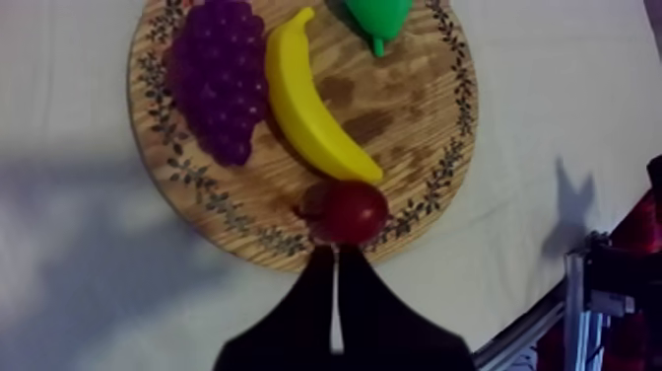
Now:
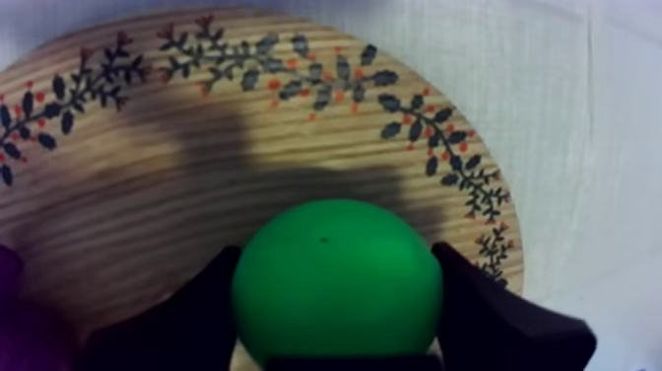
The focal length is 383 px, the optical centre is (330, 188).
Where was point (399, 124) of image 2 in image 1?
out of view
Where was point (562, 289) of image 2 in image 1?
[492, 46]
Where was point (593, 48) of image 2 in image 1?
out of view
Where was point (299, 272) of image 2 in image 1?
out of view
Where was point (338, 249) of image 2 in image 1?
out of view
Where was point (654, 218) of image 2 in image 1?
[541, 19]
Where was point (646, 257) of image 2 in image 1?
[551, 44]
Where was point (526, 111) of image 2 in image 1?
out of view
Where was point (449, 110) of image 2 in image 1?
out of view
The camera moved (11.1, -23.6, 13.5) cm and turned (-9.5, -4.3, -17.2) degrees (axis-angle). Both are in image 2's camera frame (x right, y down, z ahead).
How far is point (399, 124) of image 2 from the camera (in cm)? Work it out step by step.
In image 1: out of view, so can't triangulate
Depth by eye: about 13.8 cm
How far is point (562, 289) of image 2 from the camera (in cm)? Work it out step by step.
In image 1: (492, 46)
Lens distortion: too large to triangulate
Depth by eye: about 22.8 cm
